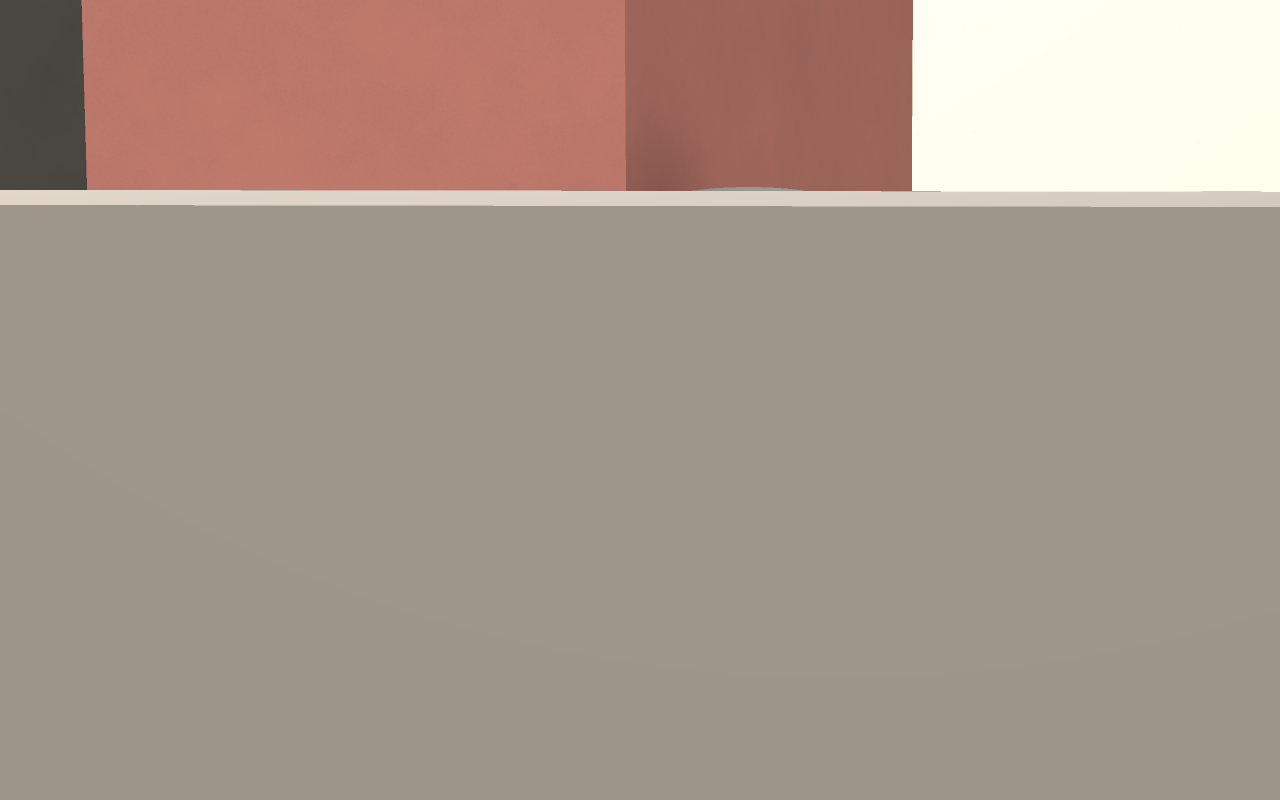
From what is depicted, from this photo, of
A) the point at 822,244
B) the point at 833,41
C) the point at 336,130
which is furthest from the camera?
the point at 833,41

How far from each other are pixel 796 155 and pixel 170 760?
0.662 meters

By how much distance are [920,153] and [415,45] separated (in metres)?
3.475

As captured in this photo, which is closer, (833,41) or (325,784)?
(325,784)

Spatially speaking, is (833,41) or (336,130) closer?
(336,130)

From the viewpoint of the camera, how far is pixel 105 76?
175.6 cm

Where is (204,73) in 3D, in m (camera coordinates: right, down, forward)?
(-0.148, -0.111, 1.741)

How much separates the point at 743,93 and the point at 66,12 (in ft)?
9.347

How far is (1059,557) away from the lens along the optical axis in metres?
1.215

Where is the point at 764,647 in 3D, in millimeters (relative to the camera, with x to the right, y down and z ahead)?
(30, 59, 1222)

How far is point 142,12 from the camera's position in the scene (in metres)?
1.745

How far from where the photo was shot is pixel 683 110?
173.8 centimetres

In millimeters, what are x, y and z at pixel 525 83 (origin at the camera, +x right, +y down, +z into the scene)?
(-38, -105, 1699)

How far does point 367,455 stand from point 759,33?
0.614 metres

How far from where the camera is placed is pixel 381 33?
5.624 feet

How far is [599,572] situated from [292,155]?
0.542 meters

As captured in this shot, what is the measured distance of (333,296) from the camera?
120.7cm

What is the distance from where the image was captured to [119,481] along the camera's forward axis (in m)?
1.219

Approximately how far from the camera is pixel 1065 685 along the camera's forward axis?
1221mm

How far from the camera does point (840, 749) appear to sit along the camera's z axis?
4.025 feet

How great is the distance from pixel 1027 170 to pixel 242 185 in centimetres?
347.4

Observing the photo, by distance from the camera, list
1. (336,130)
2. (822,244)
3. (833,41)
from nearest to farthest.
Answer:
(822,244) < (336,130) < (833,41)
